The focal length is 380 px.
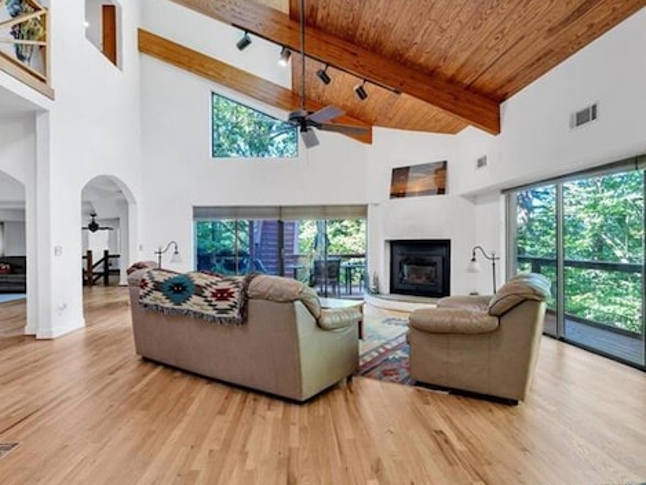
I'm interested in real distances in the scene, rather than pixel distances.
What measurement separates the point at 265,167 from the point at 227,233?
161 centimetres

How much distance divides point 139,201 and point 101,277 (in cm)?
549

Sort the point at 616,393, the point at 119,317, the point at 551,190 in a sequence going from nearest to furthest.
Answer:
the point at 616,393
the point at 551,190
the point at 119,317

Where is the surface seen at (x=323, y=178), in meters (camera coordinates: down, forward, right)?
(-1.30, 7.77, -0.02)

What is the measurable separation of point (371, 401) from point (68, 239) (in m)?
4.37

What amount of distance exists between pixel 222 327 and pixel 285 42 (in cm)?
359

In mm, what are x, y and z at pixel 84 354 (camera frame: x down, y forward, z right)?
(1181, 3875, -2509)

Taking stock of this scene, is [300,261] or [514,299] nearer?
[514,299]

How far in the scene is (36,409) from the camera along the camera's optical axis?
102 inches

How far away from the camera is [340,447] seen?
218cm

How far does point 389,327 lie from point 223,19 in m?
4.53

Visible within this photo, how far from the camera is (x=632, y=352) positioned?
3.78 m

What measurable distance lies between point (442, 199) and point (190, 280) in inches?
189

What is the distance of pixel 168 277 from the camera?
10.7 feet

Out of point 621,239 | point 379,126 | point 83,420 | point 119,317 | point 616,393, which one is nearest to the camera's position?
point 83,420

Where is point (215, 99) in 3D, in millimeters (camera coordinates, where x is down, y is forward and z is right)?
(-3021, 8004, -2297)

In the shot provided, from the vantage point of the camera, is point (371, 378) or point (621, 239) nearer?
point (371, 378)

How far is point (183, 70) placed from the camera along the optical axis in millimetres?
7740

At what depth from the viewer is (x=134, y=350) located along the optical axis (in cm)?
403

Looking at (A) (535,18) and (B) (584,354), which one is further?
(B) (584,354)

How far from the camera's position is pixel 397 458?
82.1 inches

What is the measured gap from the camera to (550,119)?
4.11 metres

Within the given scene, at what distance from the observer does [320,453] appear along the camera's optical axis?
2099 millimetres
